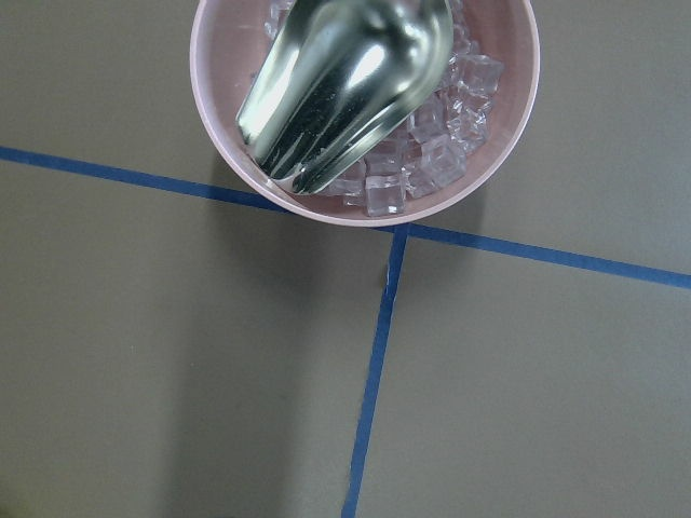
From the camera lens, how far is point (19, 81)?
386 millimetres

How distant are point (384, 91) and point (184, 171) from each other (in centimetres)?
17.0

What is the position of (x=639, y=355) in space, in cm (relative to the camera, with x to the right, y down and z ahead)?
(21.7, 7.3, 37.0)

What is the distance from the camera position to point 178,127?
38.3 cm

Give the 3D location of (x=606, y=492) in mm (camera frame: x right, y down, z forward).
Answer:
(189, 172, 363)

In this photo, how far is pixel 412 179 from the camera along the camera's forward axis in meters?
0.34

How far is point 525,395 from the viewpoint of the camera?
14.49 inches

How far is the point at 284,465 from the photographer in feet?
1.20

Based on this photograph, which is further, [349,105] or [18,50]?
[18,50]

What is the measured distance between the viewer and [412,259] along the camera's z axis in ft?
1.23

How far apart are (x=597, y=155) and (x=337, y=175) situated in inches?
8.34

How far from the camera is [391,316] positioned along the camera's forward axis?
0.37 m

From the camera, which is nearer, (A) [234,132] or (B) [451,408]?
(A) [234,132]

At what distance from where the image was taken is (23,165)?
0.38 meters

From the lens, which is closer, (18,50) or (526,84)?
(526,84)

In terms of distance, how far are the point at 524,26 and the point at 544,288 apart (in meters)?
0.18

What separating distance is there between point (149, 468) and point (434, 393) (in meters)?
0.22

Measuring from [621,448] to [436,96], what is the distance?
0.29 m

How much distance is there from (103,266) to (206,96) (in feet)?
0.54

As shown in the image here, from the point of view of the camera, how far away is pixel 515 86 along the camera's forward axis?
30.9 cm

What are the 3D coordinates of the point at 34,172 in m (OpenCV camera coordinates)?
(-0.240, -0.065, 0.381)
